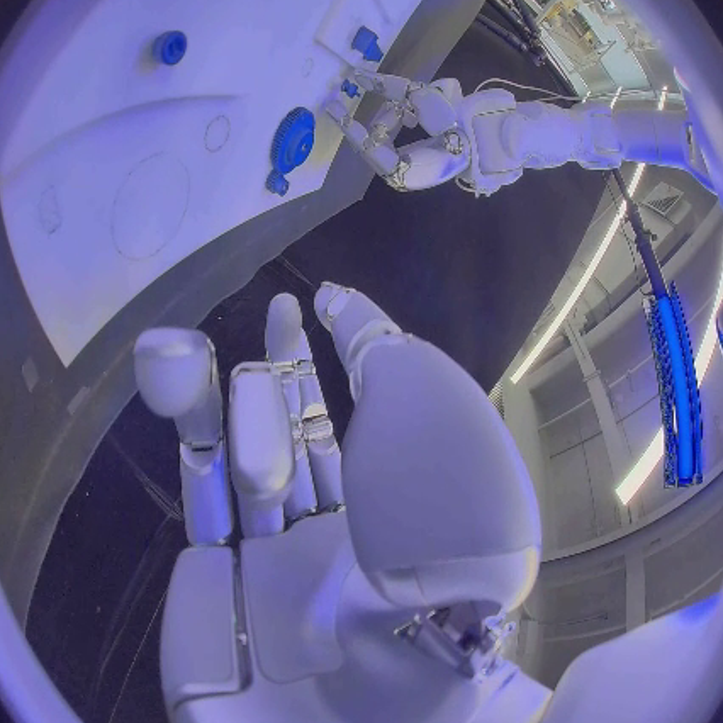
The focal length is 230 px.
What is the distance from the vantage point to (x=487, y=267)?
87.4 cm

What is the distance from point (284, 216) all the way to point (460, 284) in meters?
0.819

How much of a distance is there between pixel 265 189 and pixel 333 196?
29.5 cm

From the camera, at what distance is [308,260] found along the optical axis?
929 mm

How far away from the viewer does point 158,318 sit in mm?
177

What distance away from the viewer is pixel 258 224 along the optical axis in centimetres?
27.5

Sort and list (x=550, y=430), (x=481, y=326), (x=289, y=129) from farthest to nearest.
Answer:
(x=550, y=430)
(x=481, y=326)
(x=289, y=129)

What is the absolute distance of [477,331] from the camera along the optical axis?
1046 millimetres

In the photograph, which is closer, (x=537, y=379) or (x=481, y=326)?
(x=481, y=326)

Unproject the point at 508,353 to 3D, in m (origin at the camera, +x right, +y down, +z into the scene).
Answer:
(0.781, -0.038, 1.081)

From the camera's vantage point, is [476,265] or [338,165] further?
[476,265]

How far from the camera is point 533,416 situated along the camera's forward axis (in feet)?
7.134

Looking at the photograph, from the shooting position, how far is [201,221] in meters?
0.161

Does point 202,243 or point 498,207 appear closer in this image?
point 202,243

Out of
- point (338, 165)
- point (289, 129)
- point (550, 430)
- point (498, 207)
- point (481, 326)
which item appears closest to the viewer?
point (289, 129)

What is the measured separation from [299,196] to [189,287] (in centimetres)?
20.4

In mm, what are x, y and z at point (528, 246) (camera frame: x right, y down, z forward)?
(708, -396, 783)

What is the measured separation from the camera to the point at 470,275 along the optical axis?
2.965 ft

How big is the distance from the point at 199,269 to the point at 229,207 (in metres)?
0.066

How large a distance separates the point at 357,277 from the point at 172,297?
0.806 m

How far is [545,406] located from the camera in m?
2.234

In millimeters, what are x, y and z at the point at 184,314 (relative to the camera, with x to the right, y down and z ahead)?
(-205, -45, 217)

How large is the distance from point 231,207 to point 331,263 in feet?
2.519
